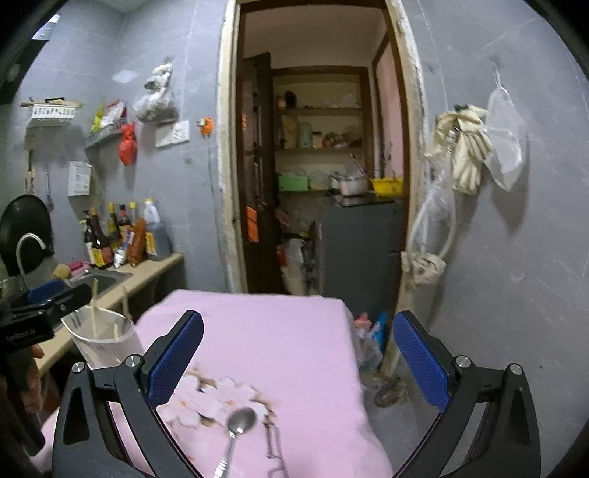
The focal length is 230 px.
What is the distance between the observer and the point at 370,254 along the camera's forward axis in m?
1.19

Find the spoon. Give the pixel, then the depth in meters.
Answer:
(239, 427), 0.224 meters

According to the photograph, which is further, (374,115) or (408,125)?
(374,115)

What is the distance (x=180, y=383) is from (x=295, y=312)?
29.2 cm

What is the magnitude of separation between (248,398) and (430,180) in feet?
2.75

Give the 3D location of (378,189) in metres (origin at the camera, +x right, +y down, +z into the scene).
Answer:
(0.482, -0.340, 1.226)

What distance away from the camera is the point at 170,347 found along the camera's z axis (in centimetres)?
7.3

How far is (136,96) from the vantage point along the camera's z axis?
0.67 meters

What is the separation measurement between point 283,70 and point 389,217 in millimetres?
1658

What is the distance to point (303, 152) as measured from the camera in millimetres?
1967

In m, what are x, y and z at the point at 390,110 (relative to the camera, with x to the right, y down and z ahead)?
(0.678, -0.986, 1.301)

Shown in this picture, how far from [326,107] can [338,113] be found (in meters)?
0.15

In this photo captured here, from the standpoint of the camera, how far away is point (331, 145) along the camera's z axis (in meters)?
1.89

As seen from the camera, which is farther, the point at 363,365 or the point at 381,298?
the point at 381,298

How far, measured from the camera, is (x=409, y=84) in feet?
1.99

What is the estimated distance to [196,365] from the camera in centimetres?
33.3

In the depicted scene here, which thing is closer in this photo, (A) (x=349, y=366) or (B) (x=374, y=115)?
(A) (x=349, y=366)

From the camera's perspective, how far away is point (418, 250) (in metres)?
0.76
